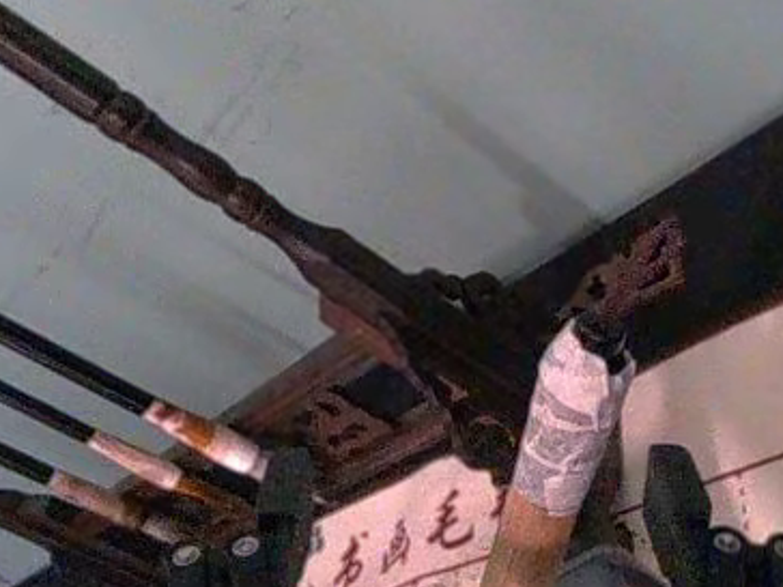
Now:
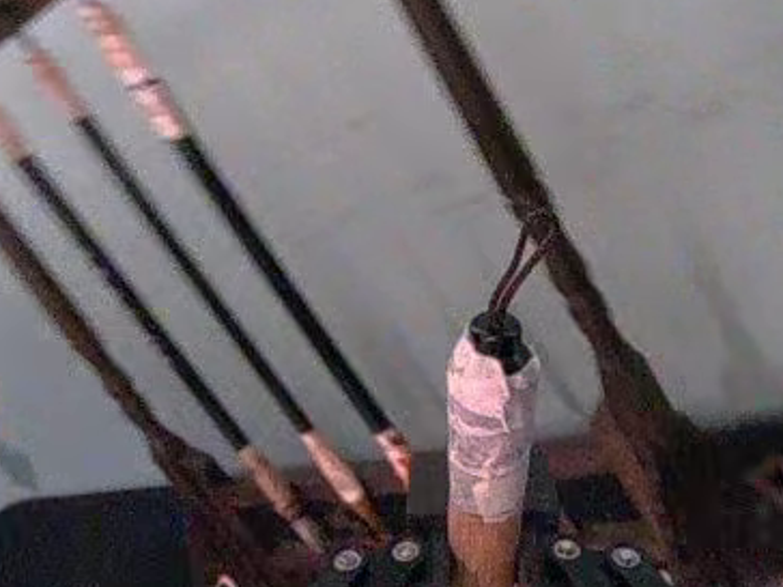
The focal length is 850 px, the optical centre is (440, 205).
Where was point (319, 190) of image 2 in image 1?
[64, 187]
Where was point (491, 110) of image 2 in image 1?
[19, 35]
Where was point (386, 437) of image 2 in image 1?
[153, 413]
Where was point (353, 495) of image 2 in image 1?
[173, 480]
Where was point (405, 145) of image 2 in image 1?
hidden
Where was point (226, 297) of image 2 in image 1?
[50, 329]
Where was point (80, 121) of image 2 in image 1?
out of view
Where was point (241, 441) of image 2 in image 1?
[47, 472]
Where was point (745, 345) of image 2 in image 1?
[528, 171]
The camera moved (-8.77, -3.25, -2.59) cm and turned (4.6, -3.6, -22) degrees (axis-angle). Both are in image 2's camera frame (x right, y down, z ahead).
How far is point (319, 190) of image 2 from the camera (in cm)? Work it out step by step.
Same point in image 1: (64, 187)
Lens distortion: small
With the camera's turn undone = (64, 187) rotated by (-4.6, 3.6, 22) degrees = (147, 128)
Shift in x = 147 - 319 = -172 px
Pixels from centre = 147 - 440 = -293 px
Depth = (focal length · move right - pixels from centre · move ahead) / shift = (850 · (-8.77) - (-293) · (-2.59)) / (-172) = (-7454.5 - 758.87) / (-172) = -8213.37 / (-172) = 47.8 cm
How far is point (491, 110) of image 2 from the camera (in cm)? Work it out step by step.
Same point in image 1: (19, 35)
Lens distortion: small
With the camera's turn undone = (19, 35) rotated by (-4.6, 3.6, 22) degrees = (166, -21)
Shift in x = 166 - 491 = -325 px
Pixels from centre = 166 - 440 = -274 px
Depth = (focal length · move right - pixels from centre · move ahead) / shift = (850 · (-8.77) - (-274) · (-2.59)) / (-325) = (-7454.5 - 709.66) / (-325) = -8164.16 / (-325) = 25.1 cm
